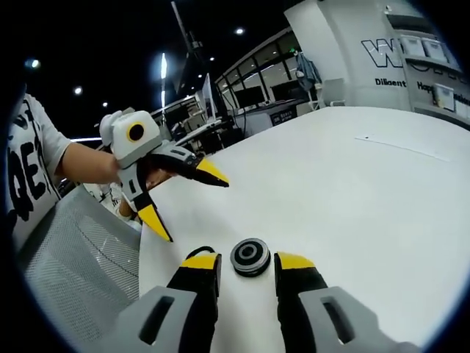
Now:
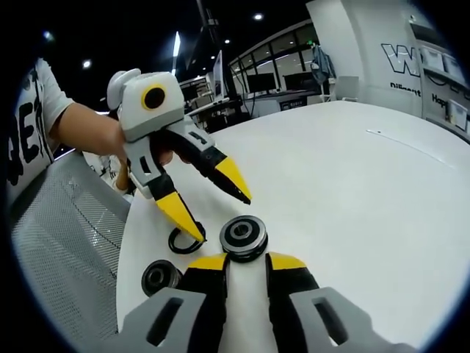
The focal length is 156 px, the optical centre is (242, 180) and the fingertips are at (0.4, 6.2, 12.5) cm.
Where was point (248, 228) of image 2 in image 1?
[253, 249]
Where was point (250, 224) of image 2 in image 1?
[255, 246]
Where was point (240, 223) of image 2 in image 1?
[246, 245]
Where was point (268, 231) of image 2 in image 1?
[270, 249]
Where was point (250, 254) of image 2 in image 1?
[257, 270]
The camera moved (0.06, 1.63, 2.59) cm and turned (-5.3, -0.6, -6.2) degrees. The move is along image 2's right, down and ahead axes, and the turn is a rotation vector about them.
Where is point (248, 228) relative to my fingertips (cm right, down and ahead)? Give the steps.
Same point in image 1: (253, 249)
Lens distortion: small
Corrected for the turn = (253, 249) rotated by (5.3, 0.6, 6.2) degrees = (248, 233)
Shift in y = 233 - 228 = 5 px, too small to triangulate
Estimated depth ≈ 13.1 cm
Right of the camera = (x - centre x) * depth / focal length = (248 - 242) * 13.1 / 156 = 0.5 cm
Down from the camera = (y - centre y) * depth / focal length = (228 - 180) * 13.1 / 156 = 4.0 cm
From the fingertips = (right, down, depth) - fingertips = (0.5, 4.0, 13.1) - (0.4, 6.2, 12.5) = (0.1, -2.2, 0.6) cm
Between the fingers? no
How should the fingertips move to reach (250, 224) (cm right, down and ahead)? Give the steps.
Same point in image 1: (255, 246)
Lens distortion: small
Corrected for the turn = (255, 246) rotated by (5.3, 0.6, 6.2) degrees = (250, 231)
Shift in y = 231 - 224 = 7 px, too small to triangulate
Estimated depth ≈ 13.5 cm
Right of the camera = (x - centre x) * depth / focal length = (250 - 242) * 13.5 / 156 = 0.7 cm
Down from the camera = (y - centre y) * depth / focal length = (224 - 180) * 13.5 / 156 = 3.8 cm
From the fingertips = (right, down, depth) - fingertips = (0.7, 3.8, 13.5) - (0.4, 6.2, 12.5) = (0.3, -2.4, 1.0) cm
Between the fingers? no
